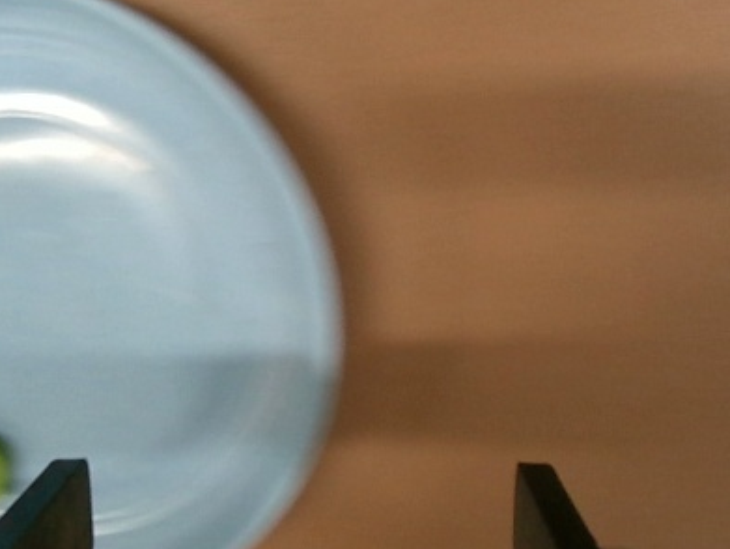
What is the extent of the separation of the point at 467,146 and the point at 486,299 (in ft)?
0.16

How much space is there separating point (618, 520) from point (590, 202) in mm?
107

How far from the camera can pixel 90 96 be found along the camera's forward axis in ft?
0.68

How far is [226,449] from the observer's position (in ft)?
0.76

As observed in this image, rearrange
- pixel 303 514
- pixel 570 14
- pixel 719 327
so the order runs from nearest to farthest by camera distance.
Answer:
pixel 570 14 → pixel 719 327 → pixel 303 514

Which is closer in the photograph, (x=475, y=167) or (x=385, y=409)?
(x=475, y=167)

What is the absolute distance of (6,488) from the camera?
241 mm

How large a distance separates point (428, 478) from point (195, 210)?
0.379ft

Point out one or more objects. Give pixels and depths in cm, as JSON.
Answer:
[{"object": "blue plate", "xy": [118, 333], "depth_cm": 22.8}]

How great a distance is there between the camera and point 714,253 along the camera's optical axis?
221 mm

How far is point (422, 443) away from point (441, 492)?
1.9 cm

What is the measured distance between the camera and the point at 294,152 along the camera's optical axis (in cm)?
21.6

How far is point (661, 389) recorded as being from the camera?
0.23m

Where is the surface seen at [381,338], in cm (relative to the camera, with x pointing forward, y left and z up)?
(23.0, -0.5, -2.0)

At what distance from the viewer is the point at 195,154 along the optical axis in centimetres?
21.0

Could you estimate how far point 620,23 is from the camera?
204 mm

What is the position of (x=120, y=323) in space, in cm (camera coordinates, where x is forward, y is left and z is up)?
(22.8, 7.7, -1.5)
